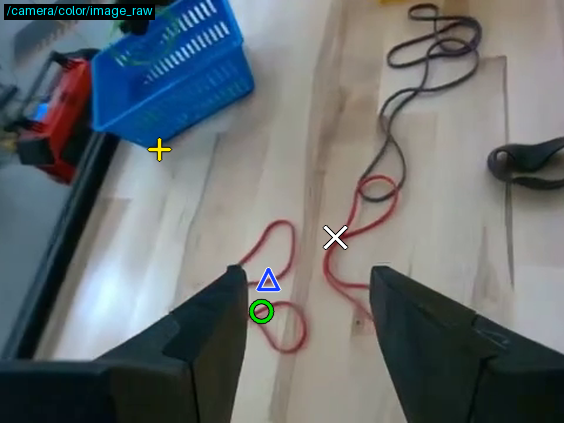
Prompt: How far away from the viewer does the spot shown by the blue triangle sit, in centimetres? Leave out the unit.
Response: 26.9

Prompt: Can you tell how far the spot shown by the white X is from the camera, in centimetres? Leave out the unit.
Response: 26.3

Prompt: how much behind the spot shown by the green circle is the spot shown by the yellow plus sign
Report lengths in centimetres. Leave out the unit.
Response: 11.4

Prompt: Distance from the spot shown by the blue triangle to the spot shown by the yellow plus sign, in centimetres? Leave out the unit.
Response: 18.8

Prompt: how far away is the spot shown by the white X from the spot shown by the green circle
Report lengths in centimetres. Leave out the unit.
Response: 7.2

